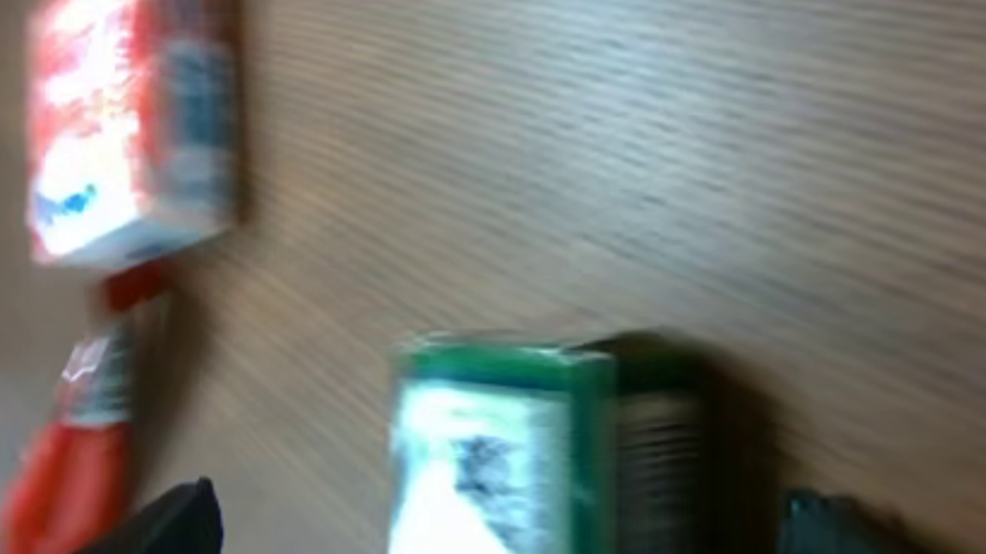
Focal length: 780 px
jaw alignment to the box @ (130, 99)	Left: 0.086 m; up: 0.025 m.
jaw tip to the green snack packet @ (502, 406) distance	0.014 m.
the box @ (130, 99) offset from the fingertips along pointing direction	0.105 m.
